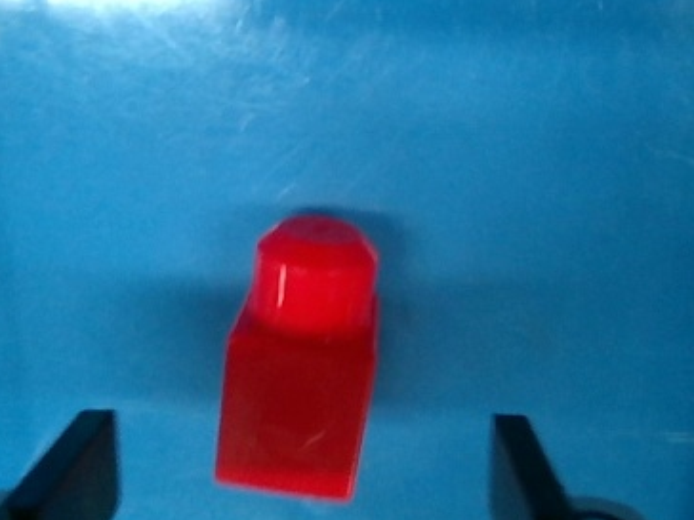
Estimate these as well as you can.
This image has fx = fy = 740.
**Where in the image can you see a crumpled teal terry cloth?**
Crumpled teal terry cloth not found

